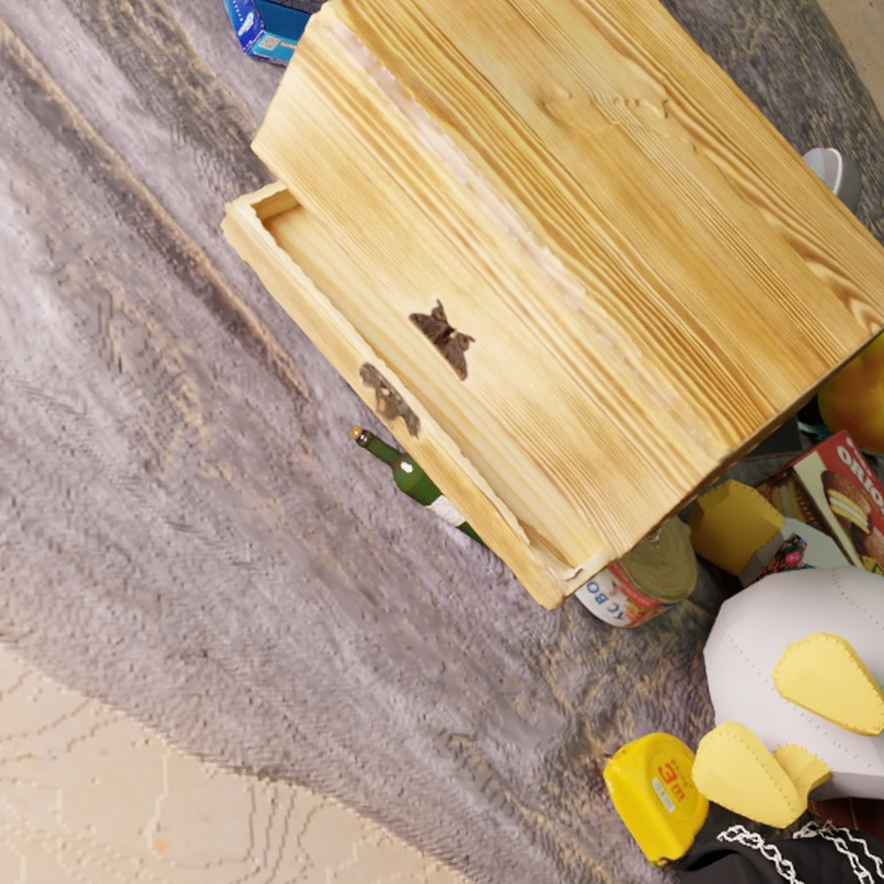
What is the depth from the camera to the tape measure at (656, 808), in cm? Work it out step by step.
Opposite edges: (630, 741), (683, 857)
Real size parallel to the image plane ≈ 7.1 cm
Size in the image = √((683 − 630)² + (857 − 741)²) = 128 px
Focal length ≈ 1380 px
Distance = focal length × real size ÷ size in the image = 1380 × 7.1 ÷ 128 = 76.5 cm
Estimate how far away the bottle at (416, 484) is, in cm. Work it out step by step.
Opposite edges: (361, 427), (473, 540)
Real size parallel to the image plane ≈ 8.7 cm
Size in the image = √((473 − 361)² + (540 − 427)²) = 159 px
Distance = focal length × real size ÷ size in the image = 1380 × 8.7 ÷ 159 = 75.5 cm
